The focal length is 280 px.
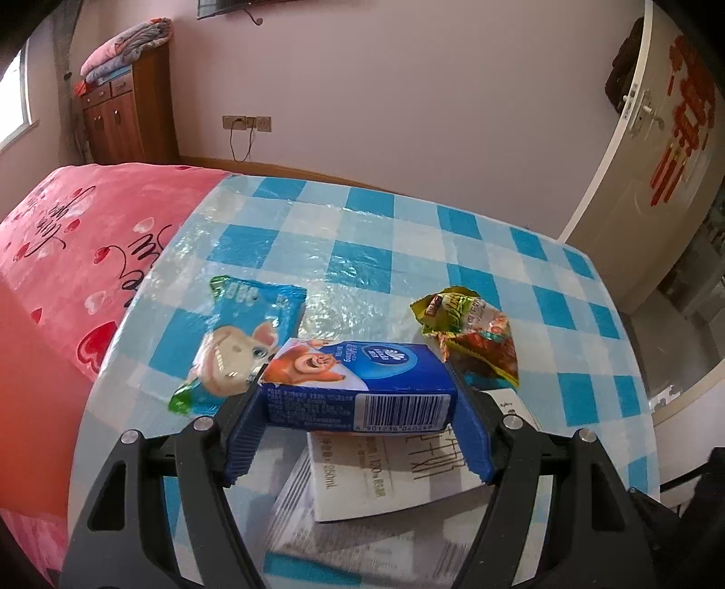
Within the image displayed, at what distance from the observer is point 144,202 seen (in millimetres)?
446

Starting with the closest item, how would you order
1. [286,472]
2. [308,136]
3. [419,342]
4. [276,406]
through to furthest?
[276,406] < [286,472] < [419,342] < [308,136]

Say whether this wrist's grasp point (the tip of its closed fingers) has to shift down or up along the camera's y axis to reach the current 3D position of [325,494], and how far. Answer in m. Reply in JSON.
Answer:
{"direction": "down", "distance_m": 0.046}

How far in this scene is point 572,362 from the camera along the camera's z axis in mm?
218

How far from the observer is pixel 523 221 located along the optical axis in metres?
1.271

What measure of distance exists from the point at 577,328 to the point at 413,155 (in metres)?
1.203

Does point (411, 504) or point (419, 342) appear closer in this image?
point (411, 504)

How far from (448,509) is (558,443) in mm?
86

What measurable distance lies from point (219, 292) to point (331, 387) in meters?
0.123

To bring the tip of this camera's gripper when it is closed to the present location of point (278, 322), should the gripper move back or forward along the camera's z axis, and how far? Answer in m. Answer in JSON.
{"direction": "forward", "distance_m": 0.045}

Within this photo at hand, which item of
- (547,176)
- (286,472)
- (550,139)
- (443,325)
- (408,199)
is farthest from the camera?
(547,176)

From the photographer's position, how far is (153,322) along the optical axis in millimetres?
177

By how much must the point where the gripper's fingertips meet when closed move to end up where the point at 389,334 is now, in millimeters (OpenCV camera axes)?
(23, -6, 79)

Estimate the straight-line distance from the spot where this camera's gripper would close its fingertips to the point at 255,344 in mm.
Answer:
67

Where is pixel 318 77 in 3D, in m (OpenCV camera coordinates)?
(-0.192, -1.034, 1.009)

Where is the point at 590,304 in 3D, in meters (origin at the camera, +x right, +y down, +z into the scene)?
(0.318, 0.011, 0.283)

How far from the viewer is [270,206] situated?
0.947 feet

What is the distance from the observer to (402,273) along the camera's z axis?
0.829 ft

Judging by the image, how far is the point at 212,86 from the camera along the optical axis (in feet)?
3.596

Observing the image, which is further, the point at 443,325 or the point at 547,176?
the point at 547,176

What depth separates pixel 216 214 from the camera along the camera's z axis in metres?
0.265

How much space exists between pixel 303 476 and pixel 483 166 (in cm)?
139.0

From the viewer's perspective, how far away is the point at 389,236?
284mm

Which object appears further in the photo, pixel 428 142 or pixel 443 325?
pixel 428 142

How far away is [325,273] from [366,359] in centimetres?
13.9

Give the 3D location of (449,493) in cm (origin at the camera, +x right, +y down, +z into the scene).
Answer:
(4.2, 9.1, 10.0)

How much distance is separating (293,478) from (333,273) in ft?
0.544
